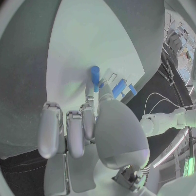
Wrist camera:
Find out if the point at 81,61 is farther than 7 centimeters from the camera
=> yep
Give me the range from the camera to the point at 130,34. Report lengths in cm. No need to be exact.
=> approximately 10 centimeters
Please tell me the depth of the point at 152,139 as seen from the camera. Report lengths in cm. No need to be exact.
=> approximately 71 centimeters
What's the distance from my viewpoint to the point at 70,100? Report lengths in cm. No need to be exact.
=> approximately 14 centimeters
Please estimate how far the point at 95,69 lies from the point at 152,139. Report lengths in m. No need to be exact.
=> approximately 1.17 meters
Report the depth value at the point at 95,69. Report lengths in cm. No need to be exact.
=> approximately 11 centimeters
